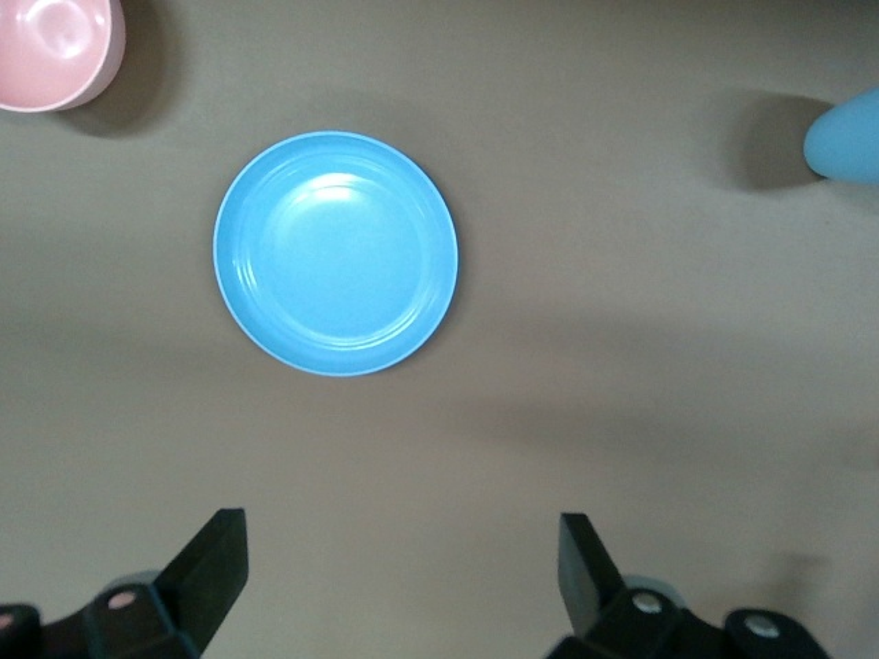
How distant is the blue plate at (335,253) from the pink bowl at (50,48)?
=> 26.4 cm.
Not the length, the width: how wide is the blue plate?
=> 20.2 cm.
From the camera, how far is the blue plate?
=> 45.0 cm.
What distance separates the tipped blue cup from the camera?
=> 38.8 cm.
